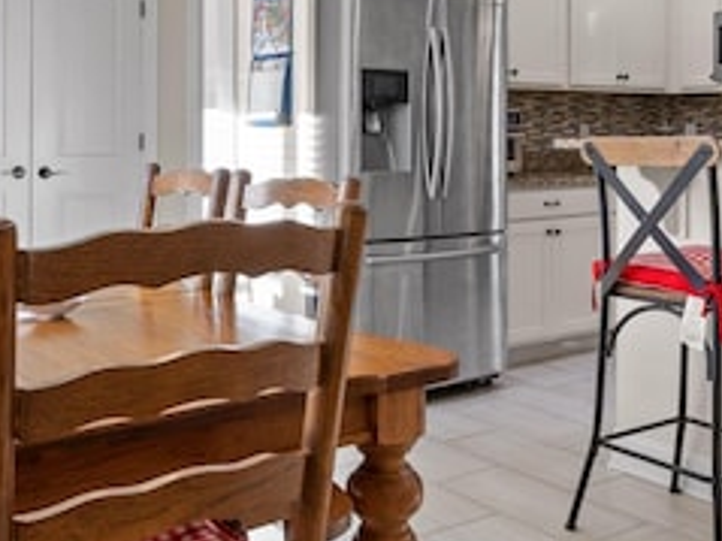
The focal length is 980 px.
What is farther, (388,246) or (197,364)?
(388,246)

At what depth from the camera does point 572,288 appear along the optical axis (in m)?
5.08

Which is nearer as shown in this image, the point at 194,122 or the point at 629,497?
the point at 629,497

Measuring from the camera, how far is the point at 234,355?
1.13 m

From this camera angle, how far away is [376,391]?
1475 mm

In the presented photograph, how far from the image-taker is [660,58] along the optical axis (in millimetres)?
5608

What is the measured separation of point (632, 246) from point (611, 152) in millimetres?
254

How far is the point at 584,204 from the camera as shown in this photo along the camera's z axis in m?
5.12

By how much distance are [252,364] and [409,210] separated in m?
3.02

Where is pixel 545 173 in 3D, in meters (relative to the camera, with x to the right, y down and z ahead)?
(1.04, -0.56, 5.54)

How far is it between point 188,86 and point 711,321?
3.93 metres

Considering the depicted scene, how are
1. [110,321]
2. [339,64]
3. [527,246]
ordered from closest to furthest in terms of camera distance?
[110,321] < [339,64] < [527,246]

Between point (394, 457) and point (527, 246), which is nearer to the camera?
point (394, 457)

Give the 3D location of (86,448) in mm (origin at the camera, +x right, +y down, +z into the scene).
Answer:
(-315, 199, 1162)

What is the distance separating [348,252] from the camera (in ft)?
3.87

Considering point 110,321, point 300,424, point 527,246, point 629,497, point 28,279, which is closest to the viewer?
point 28,279

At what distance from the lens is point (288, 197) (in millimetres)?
2016

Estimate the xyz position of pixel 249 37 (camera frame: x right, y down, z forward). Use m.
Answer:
(-0.49, -1.02, 4.20)

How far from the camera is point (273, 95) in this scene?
4014mm

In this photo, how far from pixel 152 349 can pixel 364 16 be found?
8.39ft

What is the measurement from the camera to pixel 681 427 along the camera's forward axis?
9.47 feet

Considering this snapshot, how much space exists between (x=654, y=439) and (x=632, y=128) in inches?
124

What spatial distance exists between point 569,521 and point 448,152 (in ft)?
5.88
